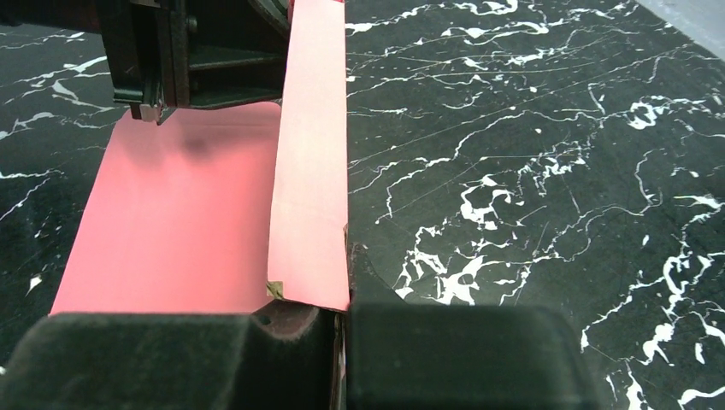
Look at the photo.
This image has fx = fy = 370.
(1) Say the depth of pixel (x=399, y=68). Round it.
Solution: 29 centimeters
(2) Say the depth of pixel (x=126, y=58). Round it.
Solution: 14 centimeters
(3) Say the depth of pixel (x=120, y=277). Round it.
Solution: 17 centimeters
